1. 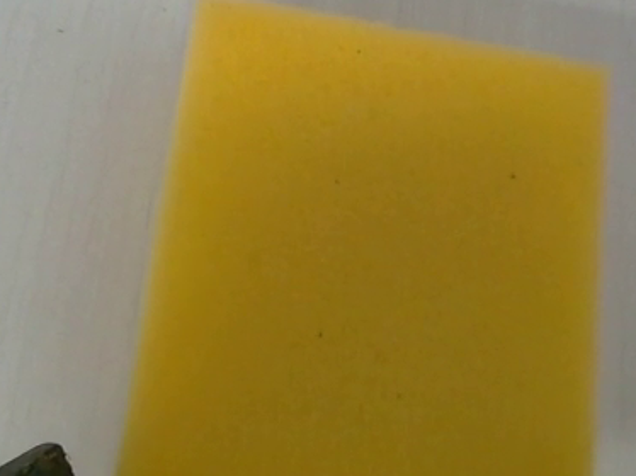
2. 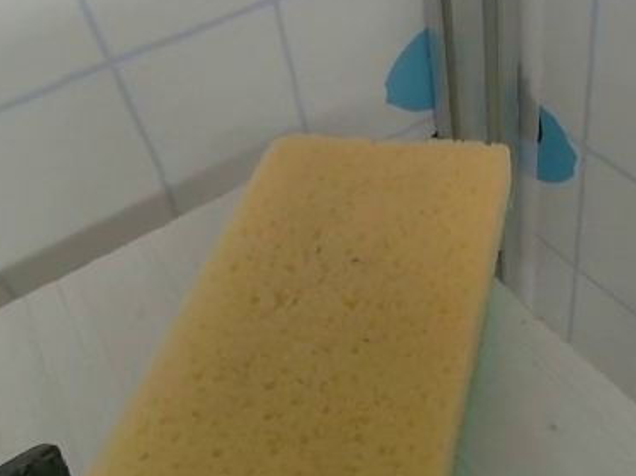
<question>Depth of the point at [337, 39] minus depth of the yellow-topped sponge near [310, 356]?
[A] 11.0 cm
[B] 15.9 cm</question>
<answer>[B]</answer>
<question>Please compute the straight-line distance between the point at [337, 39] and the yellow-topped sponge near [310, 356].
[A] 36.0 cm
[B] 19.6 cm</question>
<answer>[B]</answer>
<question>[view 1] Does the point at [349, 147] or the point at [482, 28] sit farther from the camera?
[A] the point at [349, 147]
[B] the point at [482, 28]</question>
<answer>[B]</answer>
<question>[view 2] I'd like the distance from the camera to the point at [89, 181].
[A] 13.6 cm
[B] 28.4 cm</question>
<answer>[B]</answer>
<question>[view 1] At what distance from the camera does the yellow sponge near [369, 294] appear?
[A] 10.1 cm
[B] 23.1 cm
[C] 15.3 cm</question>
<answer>[A]</answer>
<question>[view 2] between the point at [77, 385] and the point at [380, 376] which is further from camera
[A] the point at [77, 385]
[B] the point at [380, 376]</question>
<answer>[A]</answer>
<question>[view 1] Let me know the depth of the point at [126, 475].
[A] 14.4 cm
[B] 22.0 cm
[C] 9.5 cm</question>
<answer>[C]</answer>
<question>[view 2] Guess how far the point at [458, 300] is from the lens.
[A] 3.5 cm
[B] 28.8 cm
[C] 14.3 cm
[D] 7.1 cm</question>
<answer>[C]</answer>
